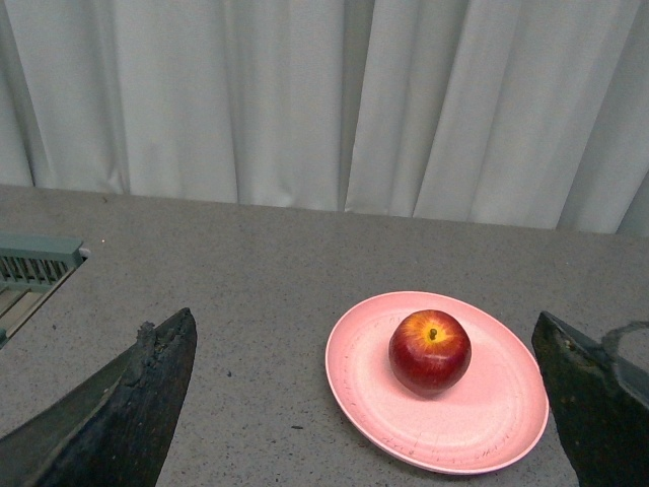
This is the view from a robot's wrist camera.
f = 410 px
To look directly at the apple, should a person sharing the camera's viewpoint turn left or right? Right.
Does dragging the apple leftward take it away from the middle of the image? No.
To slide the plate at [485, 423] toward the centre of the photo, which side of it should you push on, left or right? Right.
